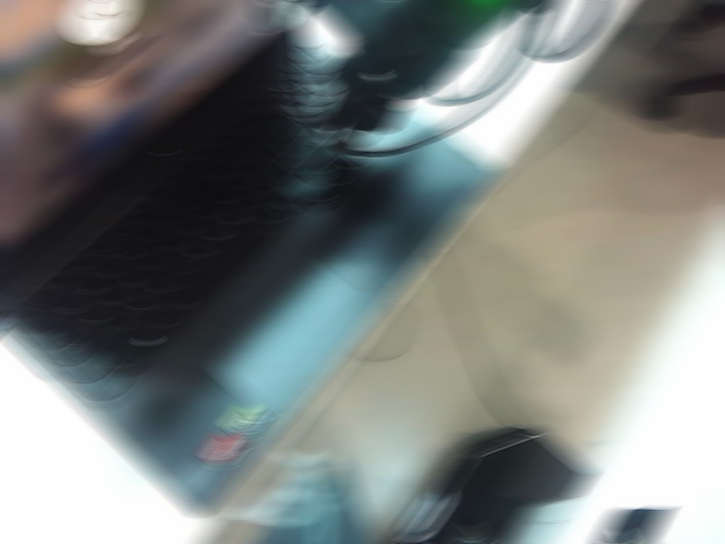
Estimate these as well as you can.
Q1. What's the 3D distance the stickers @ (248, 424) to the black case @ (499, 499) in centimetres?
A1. Approx. 75.2 centimeters.

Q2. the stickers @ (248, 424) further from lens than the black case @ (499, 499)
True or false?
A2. False.

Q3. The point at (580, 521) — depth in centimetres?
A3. Approx. 37.5 centimeters.

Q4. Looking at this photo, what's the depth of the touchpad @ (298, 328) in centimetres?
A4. Approx. 39.0 centimeters.

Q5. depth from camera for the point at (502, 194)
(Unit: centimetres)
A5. Approx. 133.5 centimeters.

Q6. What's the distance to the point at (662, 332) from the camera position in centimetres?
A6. Approx. 123.1 centimeters.

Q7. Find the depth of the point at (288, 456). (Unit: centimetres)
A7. Approx. 107.9 centimeters.

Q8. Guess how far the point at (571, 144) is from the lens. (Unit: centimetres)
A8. Approx. 140.6 centimeters.

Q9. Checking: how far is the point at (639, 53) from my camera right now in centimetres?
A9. Approx. 153.9 centimeters.

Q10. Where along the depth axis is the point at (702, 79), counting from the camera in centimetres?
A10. Approx. 136.8 centimeters.

